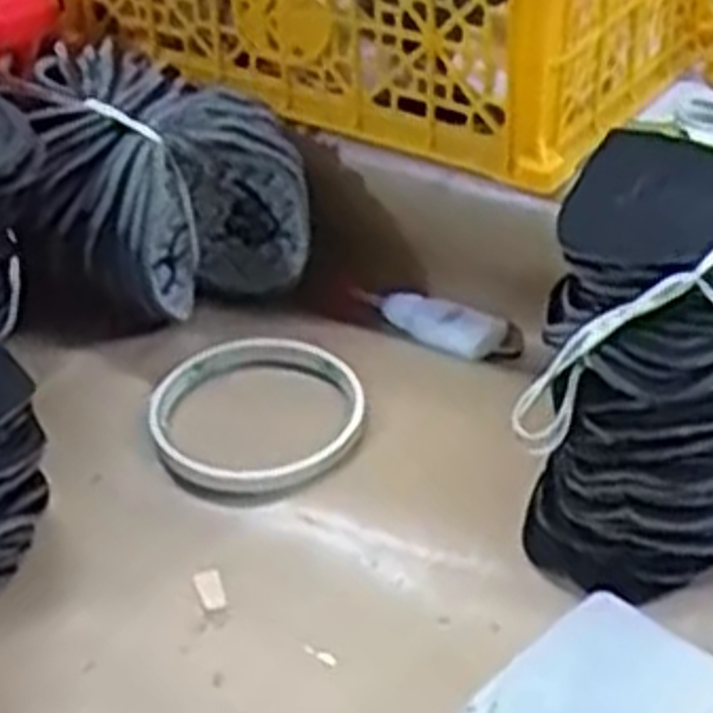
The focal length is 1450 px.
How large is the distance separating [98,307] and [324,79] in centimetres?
13.9

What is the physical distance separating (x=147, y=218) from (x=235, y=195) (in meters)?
0.043

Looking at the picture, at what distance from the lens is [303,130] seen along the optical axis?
648 millimetres

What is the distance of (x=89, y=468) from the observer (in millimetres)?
563

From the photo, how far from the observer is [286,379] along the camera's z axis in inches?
23.48

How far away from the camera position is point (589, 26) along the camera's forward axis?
1.904 feet

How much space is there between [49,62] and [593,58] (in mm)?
229

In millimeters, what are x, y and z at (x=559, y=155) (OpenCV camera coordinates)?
(84, -84, 598)

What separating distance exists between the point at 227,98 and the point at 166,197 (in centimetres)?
5.0

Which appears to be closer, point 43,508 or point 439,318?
point 43,508

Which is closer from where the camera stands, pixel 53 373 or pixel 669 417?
pixel 669 417

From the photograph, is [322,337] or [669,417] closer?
[669,417]

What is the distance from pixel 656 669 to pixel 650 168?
18.5 cm

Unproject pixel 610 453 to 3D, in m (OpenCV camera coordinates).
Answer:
(0.087, 0.033, 0.492)

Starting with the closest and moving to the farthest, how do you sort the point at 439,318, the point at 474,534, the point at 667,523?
the point at 667,523
the point at 474,534
the point at 439,318

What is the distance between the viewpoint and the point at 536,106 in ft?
1.906

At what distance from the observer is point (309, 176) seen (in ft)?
2.107

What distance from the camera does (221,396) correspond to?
59.6cm

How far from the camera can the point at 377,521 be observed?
540mm

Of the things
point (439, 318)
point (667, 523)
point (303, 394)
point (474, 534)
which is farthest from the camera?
point (439, 318)

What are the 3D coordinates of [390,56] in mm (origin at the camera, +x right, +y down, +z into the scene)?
(14, -125, 601)

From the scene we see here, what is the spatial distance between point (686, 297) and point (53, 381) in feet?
0.907

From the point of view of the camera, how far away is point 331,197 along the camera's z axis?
655 mm
